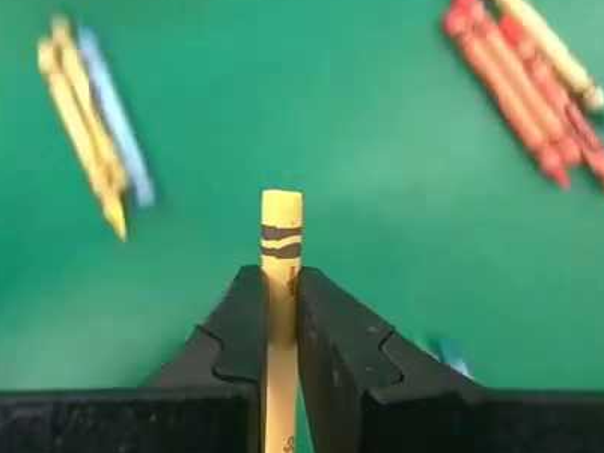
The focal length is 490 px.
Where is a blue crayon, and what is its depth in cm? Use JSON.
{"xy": [101, 79], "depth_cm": 22.1}
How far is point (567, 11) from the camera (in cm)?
21.1
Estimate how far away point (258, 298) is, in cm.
8.8
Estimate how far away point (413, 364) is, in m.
0.064
